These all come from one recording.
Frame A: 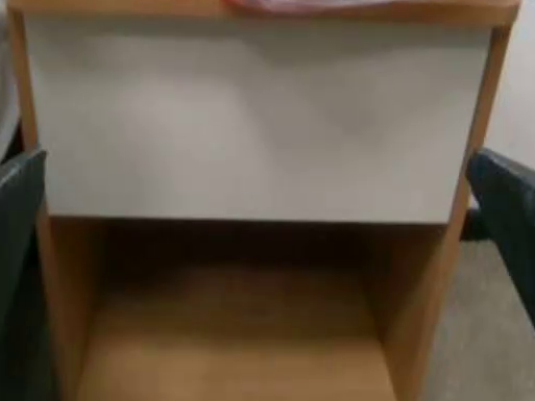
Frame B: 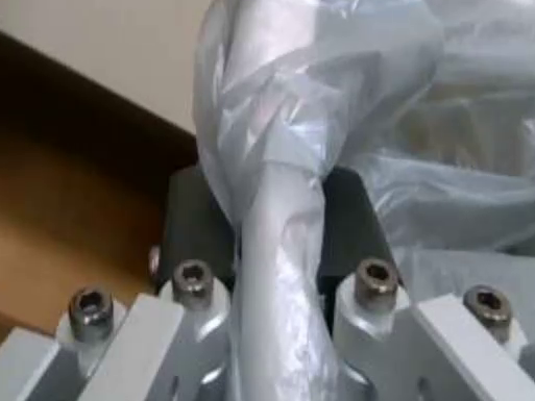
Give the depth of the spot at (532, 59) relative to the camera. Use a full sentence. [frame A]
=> The depth of the spot at (532, 59) is 789 mm.
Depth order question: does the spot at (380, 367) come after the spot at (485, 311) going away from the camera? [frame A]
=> no
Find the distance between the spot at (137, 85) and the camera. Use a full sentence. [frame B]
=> In camera coordinates, the spot at (137, 85) has a depth of 339 mm.
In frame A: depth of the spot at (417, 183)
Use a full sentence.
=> The spot at (417, 183) has a depth from the camera of 461 mm.
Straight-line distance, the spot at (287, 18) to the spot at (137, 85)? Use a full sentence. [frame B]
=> The real-world distance between the spot at (287, 18) and the spot at (137, 85) is approximately 249 mm.
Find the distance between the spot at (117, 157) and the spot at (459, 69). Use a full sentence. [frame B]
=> distance from the spot at (117, 157) to the spot at (459, 69) is roughly 557 mm
